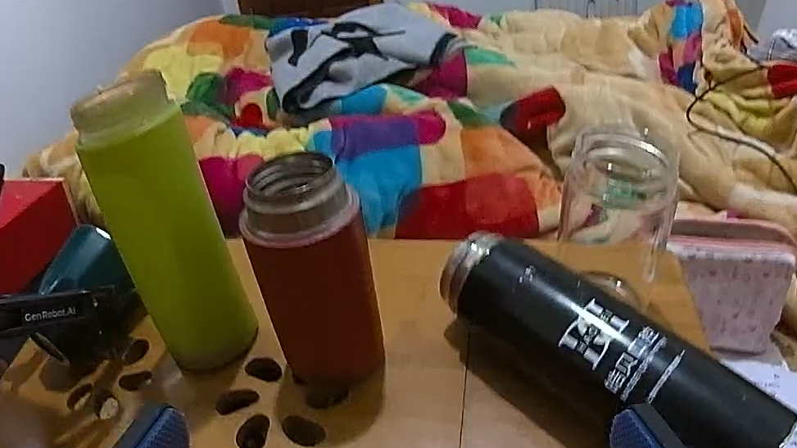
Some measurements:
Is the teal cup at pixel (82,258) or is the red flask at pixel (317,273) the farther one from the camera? The teal cup
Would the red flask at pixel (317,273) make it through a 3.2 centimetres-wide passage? No
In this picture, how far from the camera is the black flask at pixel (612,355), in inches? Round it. 9 inches
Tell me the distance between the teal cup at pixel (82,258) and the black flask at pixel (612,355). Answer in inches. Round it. 13 inches
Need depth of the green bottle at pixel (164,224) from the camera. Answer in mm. 245 millimetres
